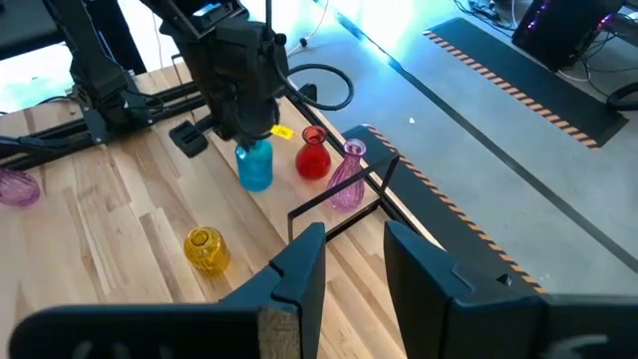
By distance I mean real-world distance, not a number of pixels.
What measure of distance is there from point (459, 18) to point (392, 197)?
2732 millimetres

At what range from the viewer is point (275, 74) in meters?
0.37

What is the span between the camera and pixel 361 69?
228.4 cm

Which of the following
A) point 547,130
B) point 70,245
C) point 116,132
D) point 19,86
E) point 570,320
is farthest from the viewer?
point 547,130

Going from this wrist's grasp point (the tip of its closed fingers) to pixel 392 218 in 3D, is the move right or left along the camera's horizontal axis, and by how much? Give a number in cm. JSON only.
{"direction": "right", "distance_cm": 12.0}

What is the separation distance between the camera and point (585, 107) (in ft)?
7.22

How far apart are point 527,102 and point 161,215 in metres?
2.39

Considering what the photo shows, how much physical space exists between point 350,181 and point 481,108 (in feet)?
6.52

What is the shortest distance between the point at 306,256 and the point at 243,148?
1.508ft

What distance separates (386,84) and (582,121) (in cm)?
131.7

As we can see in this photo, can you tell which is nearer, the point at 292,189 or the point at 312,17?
the point at 292,189

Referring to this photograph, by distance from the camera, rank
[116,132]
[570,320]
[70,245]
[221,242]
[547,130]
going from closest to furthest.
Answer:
[570,320] < [221,242] < [70,245] < [116,132] < [547,130]

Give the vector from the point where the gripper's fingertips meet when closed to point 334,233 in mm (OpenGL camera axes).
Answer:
(5, -83, -494)

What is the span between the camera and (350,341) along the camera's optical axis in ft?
1.68

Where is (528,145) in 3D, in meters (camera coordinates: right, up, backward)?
(1.238, 0.207, -1.965)

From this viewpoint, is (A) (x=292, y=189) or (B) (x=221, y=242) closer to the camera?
(B) (x=221, y=242)

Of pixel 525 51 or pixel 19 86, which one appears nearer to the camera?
pixel 19 86

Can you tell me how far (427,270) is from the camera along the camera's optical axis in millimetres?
71

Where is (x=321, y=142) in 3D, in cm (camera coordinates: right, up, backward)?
(-0.8, 6.3, -55.4)

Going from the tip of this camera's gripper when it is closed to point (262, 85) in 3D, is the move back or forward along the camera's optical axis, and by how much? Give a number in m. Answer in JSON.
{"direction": "forward", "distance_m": 0.254}

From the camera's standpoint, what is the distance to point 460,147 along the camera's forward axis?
75.49 inches

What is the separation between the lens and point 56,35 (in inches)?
32.84

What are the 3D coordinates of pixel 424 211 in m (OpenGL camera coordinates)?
(0.498, -0.167, -1.646)

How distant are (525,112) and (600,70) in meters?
0.84

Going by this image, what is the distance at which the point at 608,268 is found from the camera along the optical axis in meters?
1.54

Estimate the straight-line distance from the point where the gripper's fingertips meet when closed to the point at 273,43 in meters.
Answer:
0.30

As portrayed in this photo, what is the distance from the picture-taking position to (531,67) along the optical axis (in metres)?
2.42
